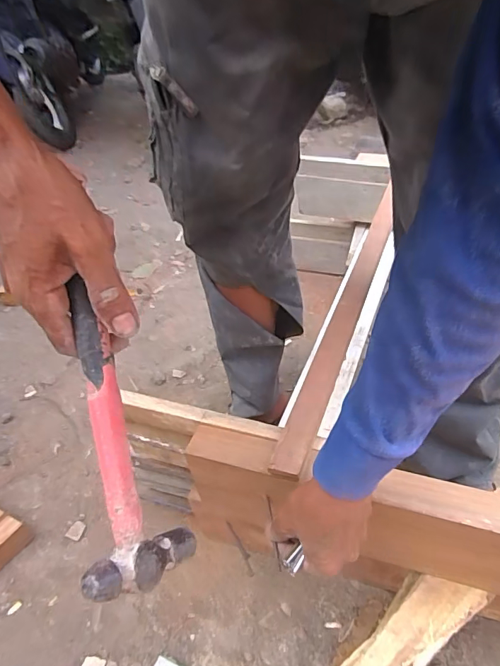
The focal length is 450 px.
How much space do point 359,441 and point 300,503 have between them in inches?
3.64

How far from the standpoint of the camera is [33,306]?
0.327 m

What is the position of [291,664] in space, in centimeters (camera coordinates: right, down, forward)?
(5.4, 44.2, 52.4)

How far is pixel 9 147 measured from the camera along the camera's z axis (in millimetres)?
310

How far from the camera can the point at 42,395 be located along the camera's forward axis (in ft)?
3.295

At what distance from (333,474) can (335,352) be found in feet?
0.845

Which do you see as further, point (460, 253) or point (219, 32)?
point (219, 32)

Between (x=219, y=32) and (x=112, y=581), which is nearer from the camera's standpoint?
(x=112, y=581)

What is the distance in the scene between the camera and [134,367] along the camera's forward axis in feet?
3.441

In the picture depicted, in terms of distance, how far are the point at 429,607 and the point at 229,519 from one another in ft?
0.951

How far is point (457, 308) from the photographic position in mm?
249

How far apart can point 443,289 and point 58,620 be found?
702 millimetres

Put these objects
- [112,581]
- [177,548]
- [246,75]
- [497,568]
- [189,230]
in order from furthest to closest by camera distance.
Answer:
1. [189,230]
2. [246,75]
3. [497,568]
4. [177,548]
5. [112,581]

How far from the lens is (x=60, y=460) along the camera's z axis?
86.6 centimetres

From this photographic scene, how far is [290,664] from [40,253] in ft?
1.841

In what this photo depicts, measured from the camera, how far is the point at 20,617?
63.8cm

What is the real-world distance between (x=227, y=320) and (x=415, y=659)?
1.697ft

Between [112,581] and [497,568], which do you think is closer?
[112,581]

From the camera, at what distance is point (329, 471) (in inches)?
13.17

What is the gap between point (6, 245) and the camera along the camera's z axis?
31.6 cm

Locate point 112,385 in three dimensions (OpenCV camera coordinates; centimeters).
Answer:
(-9.9, 4.2, 34.0)

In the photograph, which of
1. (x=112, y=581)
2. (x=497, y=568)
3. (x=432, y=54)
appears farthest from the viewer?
(x=432, y=54)

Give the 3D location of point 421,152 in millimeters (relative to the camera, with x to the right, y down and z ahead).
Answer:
(185, -186, 494)
